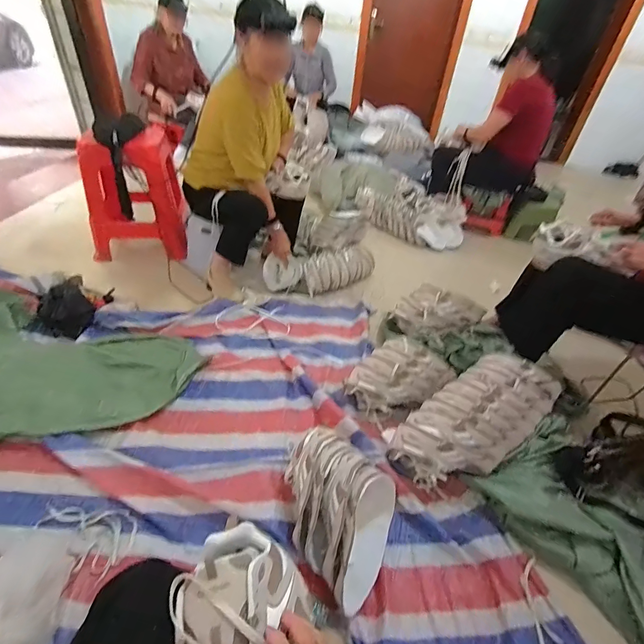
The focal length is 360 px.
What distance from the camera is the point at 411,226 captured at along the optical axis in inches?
74.47

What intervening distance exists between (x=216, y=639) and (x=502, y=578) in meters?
0.65

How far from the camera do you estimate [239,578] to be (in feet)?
1.33

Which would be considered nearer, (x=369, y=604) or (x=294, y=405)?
(x=369, y=604)

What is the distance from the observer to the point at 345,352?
4.125 ft

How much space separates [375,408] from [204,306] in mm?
710

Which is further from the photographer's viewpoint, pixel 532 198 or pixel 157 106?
pixel 157 106

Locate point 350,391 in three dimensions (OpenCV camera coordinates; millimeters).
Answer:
(84, 205, 1063)

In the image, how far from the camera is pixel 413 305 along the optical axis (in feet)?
4.27

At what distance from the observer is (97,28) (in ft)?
6.84

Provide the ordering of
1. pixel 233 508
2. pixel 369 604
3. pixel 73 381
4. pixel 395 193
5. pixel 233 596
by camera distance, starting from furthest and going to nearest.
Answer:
pixel 395 193 → pixel 73 381 → pixel 233 508 → pixel 369 604 → pixel 233 596

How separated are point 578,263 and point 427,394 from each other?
56.0 centimetres

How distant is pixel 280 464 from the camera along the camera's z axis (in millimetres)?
911

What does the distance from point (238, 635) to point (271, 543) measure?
104mm

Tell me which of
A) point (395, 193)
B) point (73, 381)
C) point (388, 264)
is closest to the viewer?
point (73, 381)

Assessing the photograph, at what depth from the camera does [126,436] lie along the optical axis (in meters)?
0.92

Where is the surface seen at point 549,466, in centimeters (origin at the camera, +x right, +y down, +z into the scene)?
(58.0, 36.9, 91.6)

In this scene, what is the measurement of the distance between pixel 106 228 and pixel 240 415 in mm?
1034

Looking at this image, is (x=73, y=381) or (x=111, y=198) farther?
(x=111, y=198)

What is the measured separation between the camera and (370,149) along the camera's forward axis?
2585mm

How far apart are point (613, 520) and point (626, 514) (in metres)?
0.04

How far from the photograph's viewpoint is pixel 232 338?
4.094ft

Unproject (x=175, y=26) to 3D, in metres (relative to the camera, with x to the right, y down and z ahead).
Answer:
(-0.822, -1.665, 2.019)
